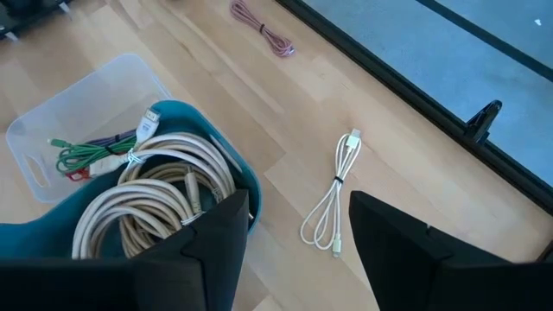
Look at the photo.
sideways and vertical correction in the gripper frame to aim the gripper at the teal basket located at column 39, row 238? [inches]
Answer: left: 11.2 in, down: 5.8 in
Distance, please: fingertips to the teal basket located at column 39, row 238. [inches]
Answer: 14.3 in
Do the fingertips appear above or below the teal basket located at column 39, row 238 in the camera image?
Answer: above
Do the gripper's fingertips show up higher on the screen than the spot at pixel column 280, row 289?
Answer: yes
